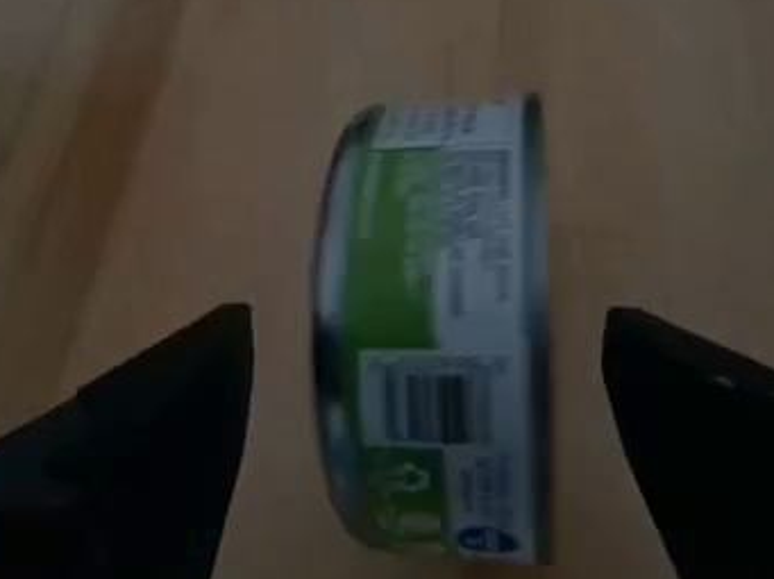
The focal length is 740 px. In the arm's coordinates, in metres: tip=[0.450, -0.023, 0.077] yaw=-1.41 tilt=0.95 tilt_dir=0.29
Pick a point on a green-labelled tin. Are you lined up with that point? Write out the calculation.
Green-labelled tin: pixel (436, 325)
Going straight down, the gripper lands at: (441, 346)
Gap right in the picture ≈ 0.000 m
Gap up in the picture ≈ -0.001 m
Picture right, in the arm's axes = (cos(yaw), sin(yaw)) = (cos(-1.41), sin(-1.41)) = (0.160, -0.987)
Picture up, in the arm's axes = (-sin(yaw), cos(yaw)) = (0.987, 0.160)
Move = gap right × picture right + gap up × picture up = 0.000 × (0.160, -0.987) + (-0.001) × (0.987, 0.160) = (-0.001, 0.000) m
New position = tip + move = (0.450, -0.023) + (-0.001, 0.000) = (0.449, -0.023) m
Length of the move = √((-0.001)² + 0.000²) = 0.001 m
Lined up (within 0.02 m)? 0.001 < 0.02, so yes
